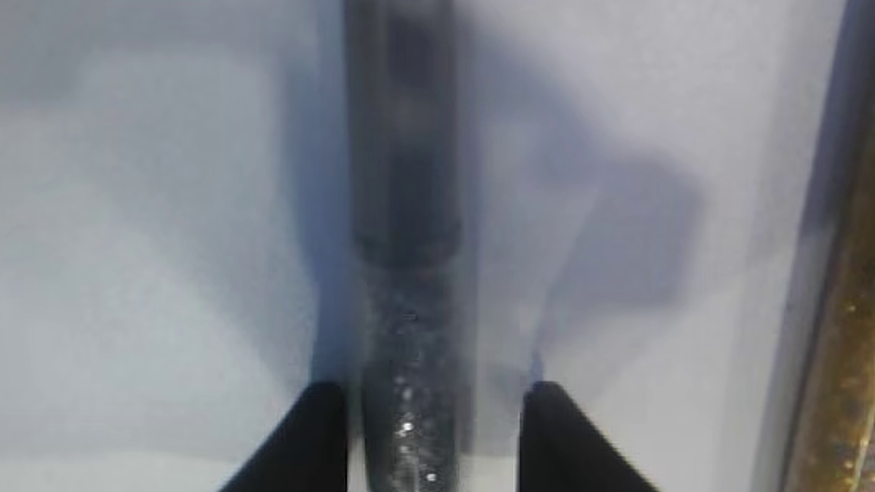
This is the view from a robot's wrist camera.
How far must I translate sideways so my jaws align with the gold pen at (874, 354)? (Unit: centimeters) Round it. Right by 6 centimeters.
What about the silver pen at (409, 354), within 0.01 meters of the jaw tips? No.
